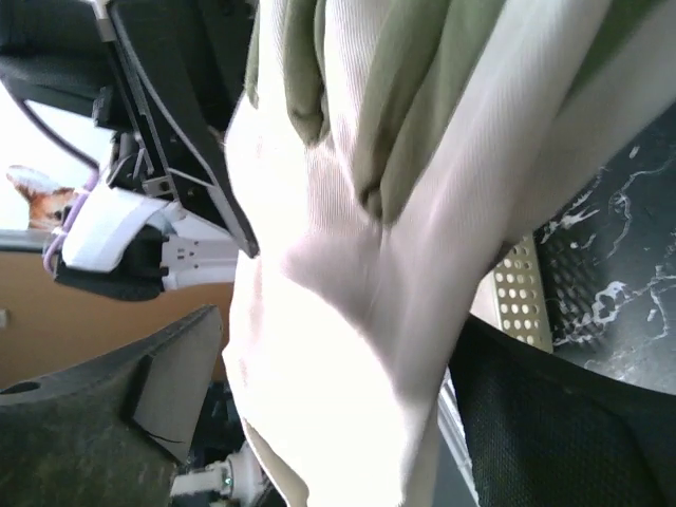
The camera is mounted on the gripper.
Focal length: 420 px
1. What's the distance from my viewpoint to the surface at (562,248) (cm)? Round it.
Approximately 41 centimetres.
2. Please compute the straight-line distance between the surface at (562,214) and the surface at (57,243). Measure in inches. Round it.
I get 21 inches.
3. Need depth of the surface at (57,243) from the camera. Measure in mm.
About 453 millimetres from the camera.
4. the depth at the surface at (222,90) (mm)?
Estimated at 192 millimetres.
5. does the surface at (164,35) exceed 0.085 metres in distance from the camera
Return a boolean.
true
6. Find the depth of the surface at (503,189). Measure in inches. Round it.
Around 3 inches.
